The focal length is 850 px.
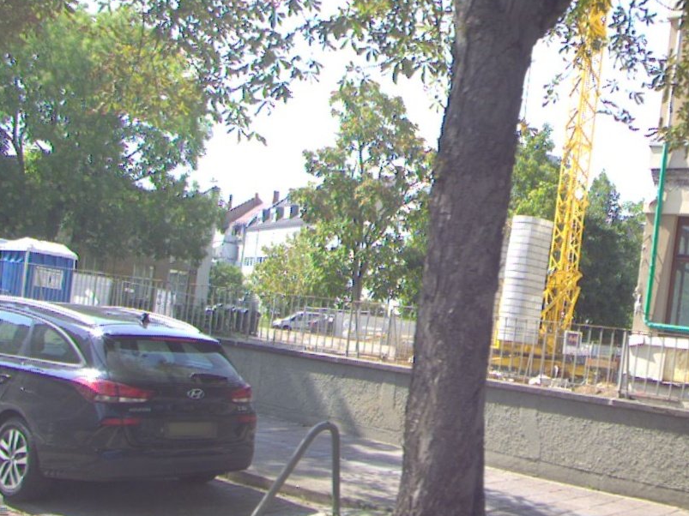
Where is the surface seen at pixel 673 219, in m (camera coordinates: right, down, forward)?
(7.13, -0.86, 17.76)

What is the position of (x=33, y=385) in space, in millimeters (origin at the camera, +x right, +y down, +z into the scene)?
(-2274, 940, 6773)

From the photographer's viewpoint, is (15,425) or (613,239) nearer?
(15,425)

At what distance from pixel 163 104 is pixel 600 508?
6.13 m

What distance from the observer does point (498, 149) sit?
16.5 ft

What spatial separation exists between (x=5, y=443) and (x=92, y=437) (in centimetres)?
102

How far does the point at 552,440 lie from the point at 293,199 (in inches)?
1564

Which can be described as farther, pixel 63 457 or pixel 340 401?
pixel 340 401

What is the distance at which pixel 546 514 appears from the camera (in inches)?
287

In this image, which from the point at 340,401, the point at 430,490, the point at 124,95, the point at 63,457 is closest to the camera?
the point at 430,490

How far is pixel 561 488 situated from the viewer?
875 cm

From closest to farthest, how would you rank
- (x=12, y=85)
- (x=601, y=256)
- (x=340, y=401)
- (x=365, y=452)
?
(x=365, y=452) < (x=340, y=401) < (x=12, y=85) < (x=601, y=256)

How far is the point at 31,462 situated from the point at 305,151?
137ft

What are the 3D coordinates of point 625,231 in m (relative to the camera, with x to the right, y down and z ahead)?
(21.90, -2.19, 64.04)

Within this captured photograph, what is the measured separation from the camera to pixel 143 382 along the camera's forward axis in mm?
6624

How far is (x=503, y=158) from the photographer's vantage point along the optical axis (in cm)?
507

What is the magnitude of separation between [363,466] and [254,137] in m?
3.41

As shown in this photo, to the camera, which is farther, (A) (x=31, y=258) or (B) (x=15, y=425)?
(A) (x=31, y=258)

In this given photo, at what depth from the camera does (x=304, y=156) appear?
157 feet

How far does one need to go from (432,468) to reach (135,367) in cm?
358

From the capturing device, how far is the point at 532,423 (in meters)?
9.27

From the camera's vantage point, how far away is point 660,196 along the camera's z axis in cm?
1780

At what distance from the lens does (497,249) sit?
507cm
